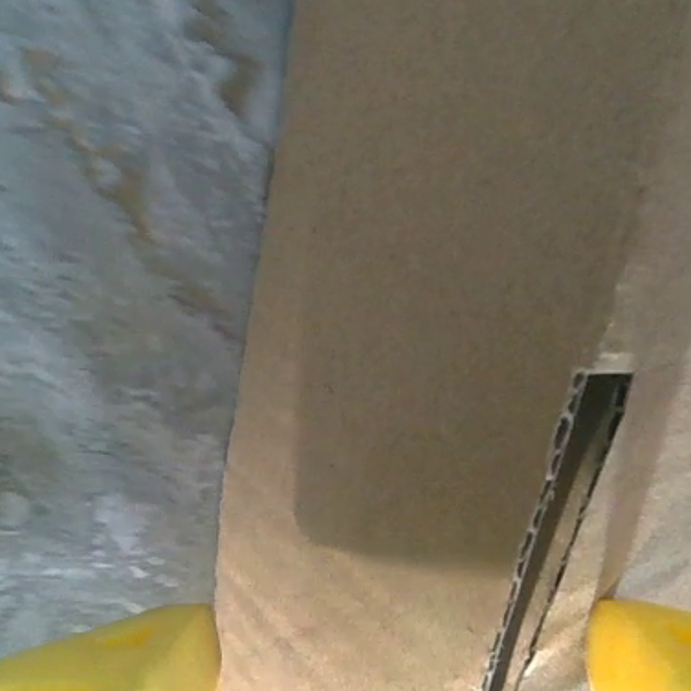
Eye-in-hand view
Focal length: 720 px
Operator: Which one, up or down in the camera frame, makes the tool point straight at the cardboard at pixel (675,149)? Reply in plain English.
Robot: That's a move up.
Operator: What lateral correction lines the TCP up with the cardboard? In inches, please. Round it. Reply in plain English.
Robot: I'd say 1 inch right.
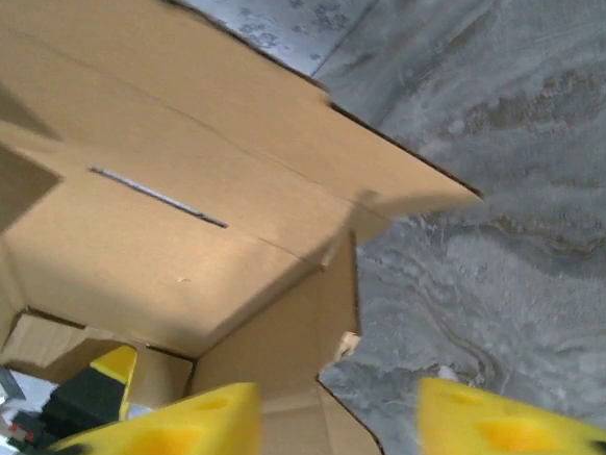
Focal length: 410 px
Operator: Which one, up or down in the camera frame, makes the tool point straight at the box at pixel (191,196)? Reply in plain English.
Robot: That's a move up.
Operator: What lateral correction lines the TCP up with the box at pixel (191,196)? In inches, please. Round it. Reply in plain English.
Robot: I'd say 2 inches left.
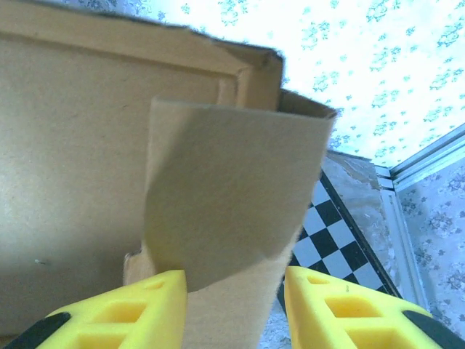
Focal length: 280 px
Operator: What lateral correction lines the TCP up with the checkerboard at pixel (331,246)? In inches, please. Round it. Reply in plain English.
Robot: I'd say 6 inches right.
